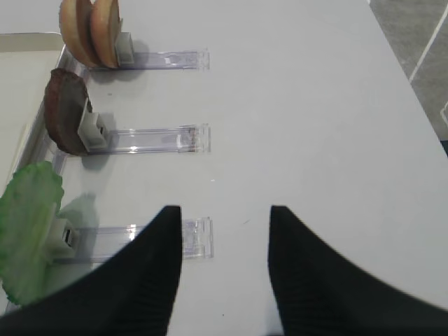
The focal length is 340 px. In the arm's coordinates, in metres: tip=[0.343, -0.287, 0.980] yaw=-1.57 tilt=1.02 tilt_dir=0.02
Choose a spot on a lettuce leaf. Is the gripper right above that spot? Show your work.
Lettuce leaf: at (28, 224)
Where the gripper would land: (229, 335)
Gap right in the picture ≈ -0.154 m
Gap up in the picture ≈ 0.065 m
Picture right, in the arm's axes = (cos(yaw), sin(yaw)) = (cos(-1.57), sin(-1.57)) = (0.001, -1.000)
Picture up, in the arm's axes = (-sin(yaw), cos(yaw)) = (1.000, 0.001)
Move = gap right · picture right + gap up · picture up = -0.154 · (0.001, -1.000) + 0.065 · (1.000, 0.001) = (0.065, 0.154) m
Goal = tip + move = (0.343, -0.287) + (0.065, 0.154) = (0.408, -0.133) m
Length of the move = √(0.065² + 0.154²) = 0.167 m
Lined up (within 0.02 m)? 0.167 ≥ 0.02, so no
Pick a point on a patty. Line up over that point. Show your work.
Patty: at (64, 115)
Where the gripper would land: (229, 335)
Gap right in the picture ≈ -0.159 m
Gap up in the picture ≈ 0.178 m
Picture right, in the arm's axes = (cos(yaw), sin(yaw)) = (cos(-1.57), sin(-1.57)) = (0.001, -1.000)
Picture up, in the arm's axes = (-sin(yaw), cos(yaw)) = (1.000, 0.001)
Move = gap right · picture right + gap up · picture up = -0.159 · (0.001, -1.000) + 0.178 · (1.000, 0.001) = (0.178, 0.159) m
Goal = tip + move = (0.343, -0.287) + (0.178, 0.159) = (0.521, -0.128) m
Length of the move = √(0.178² + 0.159²) = 0.239 m
Lined up before moving (within 0.02 m)? 0.239 ≥ 0.02, so no
